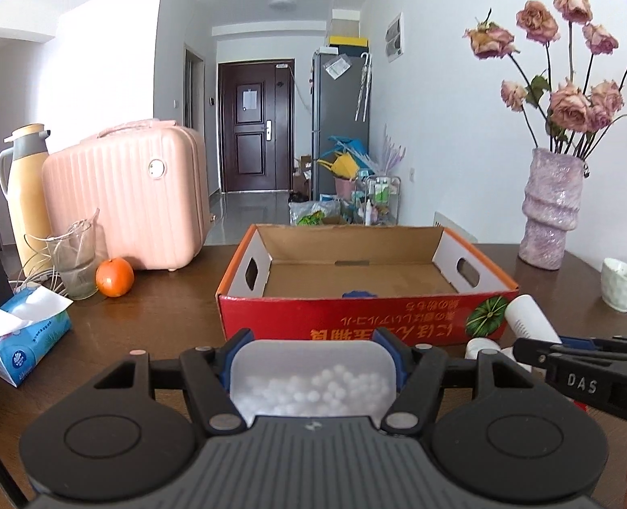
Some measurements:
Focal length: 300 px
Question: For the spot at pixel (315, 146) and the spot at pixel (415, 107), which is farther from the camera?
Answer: spot at pixel (315, 146)

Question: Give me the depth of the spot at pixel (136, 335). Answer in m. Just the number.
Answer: 0.31

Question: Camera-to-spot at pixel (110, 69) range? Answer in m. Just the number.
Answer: 1.89

